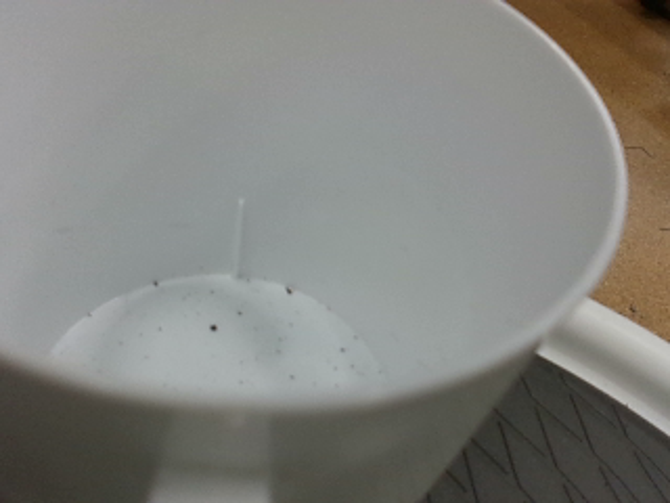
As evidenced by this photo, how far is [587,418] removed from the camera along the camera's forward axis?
0.14 meters

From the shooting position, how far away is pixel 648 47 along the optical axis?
778 mm

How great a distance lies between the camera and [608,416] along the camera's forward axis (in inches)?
5.61

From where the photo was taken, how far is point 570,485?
5.10 inches

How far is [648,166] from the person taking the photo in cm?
57.6

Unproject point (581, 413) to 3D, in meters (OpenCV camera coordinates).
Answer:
(0.052, 0.036, 0.142)

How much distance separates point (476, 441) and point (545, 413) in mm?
19

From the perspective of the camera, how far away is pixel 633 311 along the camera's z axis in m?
0.43

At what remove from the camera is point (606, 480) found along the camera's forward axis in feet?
0.43

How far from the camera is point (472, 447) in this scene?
0.13 metres

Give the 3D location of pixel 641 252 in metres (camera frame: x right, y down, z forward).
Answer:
(0.222, 0.001, 0.484)

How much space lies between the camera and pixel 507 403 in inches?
5.52

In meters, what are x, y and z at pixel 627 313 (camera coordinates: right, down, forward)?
(0.189, 0.042, 0.433)
